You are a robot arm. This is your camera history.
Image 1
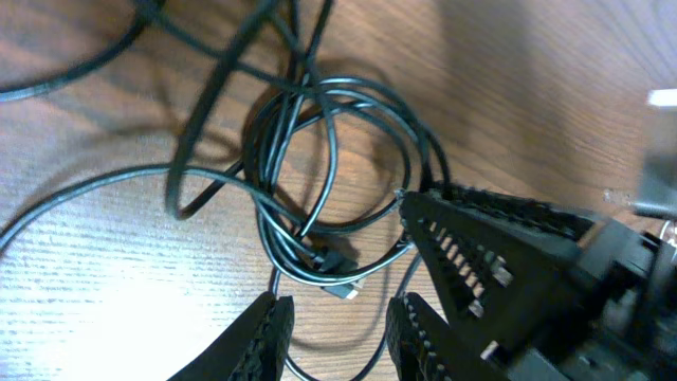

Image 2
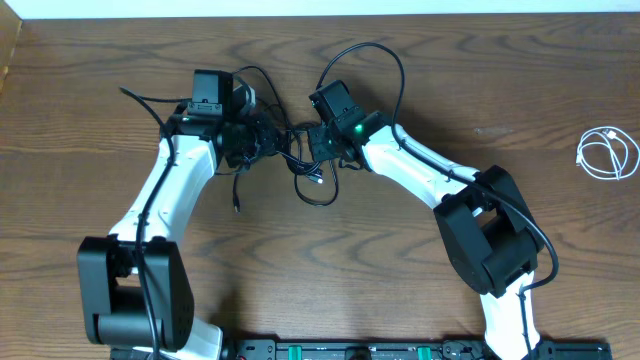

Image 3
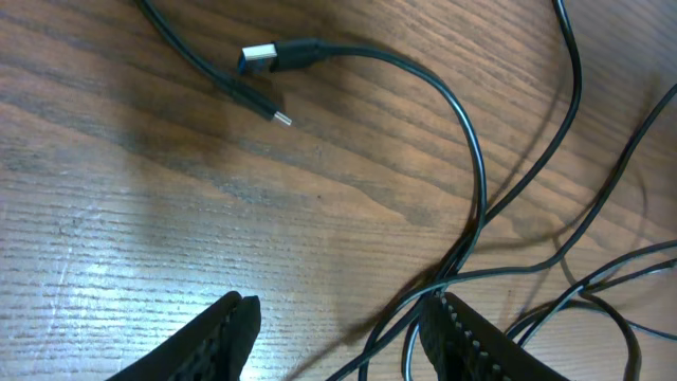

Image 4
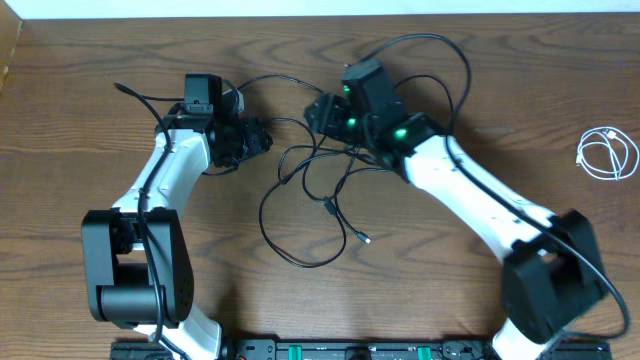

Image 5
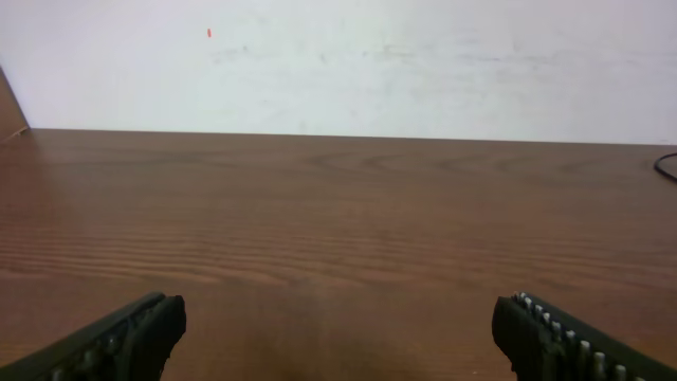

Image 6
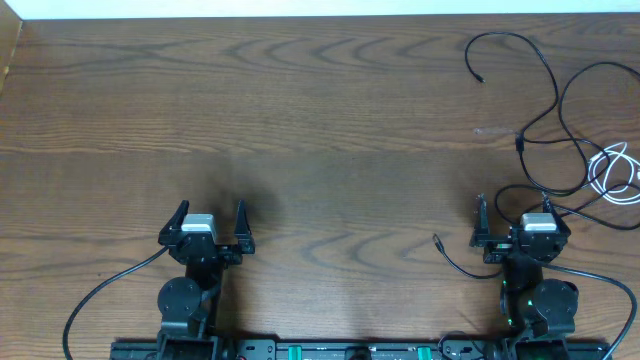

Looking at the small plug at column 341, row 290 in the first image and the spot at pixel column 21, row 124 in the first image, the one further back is the small plug at column 341, row 290 in the first image.
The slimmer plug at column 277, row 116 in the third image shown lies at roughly 14.3 centimetres from the camera.
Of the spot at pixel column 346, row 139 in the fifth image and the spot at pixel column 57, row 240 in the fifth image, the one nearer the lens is the spot at pixel column 57, row 240 in the fifth image.
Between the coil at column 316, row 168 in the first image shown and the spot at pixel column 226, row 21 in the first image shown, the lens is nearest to the spot at pixel column 226, row 21 in the first image shown.
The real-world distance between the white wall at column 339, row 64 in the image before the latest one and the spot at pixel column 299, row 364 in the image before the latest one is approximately 44.3 centimetres.
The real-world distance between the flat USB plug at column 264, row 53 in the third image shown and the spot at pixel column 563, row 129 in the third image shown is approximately 19.0 centimetres.
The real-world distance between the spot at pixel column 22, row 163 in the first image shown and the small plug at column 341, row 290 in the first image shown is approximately 16.9 centimetres.
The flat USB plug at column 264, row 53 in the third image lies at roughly 12.6 centimetres from the camera.
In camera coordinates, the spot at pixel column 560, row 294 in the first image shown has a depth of 11.5 centimetres.
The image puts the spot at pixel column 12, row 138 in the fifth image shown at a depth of 57.3 centimetres.
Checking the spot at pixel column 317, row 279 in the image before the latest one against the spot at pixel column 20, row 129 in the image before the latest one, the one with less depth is the spot at pixel column 317, row 279 in the image before the latest one.
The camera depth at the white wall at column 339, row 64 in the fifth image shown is 54.7 centimetres.
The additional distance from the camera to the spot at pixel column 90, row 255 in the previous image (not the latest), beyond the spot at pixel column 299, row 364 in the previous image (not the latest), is 9.0 centimetres.
